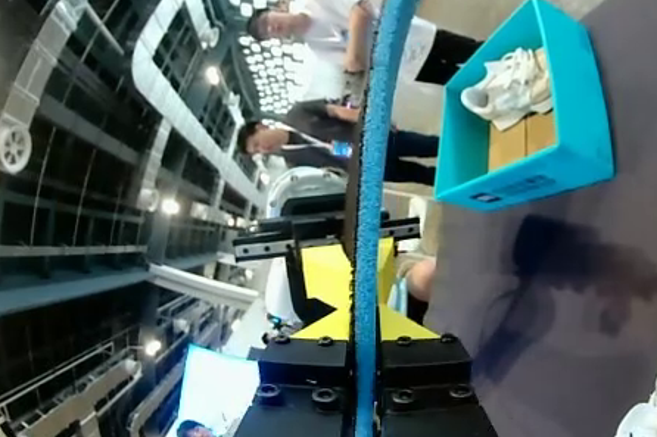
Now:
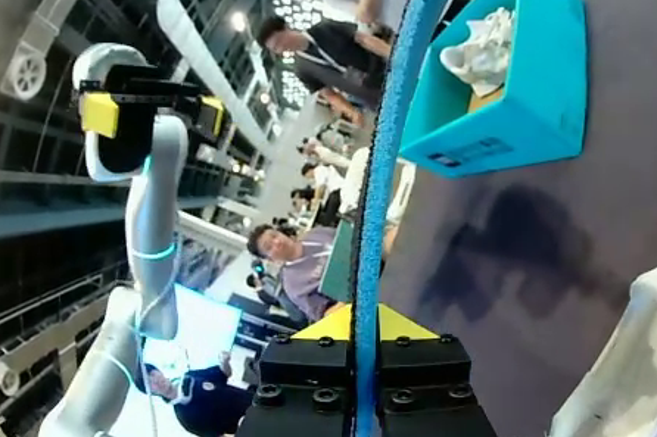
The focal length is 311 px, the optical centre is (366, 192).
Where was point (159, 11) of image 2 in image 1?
[135, 72]
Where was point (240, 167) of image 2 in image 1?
[235, 220]
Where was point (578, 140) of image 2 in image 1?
[609, 162]
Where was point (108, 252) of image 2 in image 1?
[115, 319]
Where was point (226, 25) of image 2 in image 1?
[201, 80]
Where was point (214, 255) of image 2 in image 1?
[222, 311]
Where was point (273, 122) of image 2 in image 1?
[260, 172]
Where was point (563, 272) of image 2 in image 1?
[619, 283]
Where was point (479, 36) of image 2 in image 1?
[496, 75]
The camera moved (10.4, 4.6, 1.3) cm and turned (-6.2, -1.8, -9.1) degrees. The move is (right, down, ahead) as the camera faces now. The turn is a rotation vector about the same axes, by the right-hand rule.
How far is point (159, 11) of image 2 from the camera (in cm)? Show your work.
Same point in image 1: (135, 72)
Lens distortion: too large to triangulate
Depth ≈ 357.8 cm
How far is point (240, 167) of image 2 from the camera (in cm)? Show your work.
Same point in image 1: (235, 220)
Lens distortion: too large to triangulate
Depth ≈ 704.7 cm
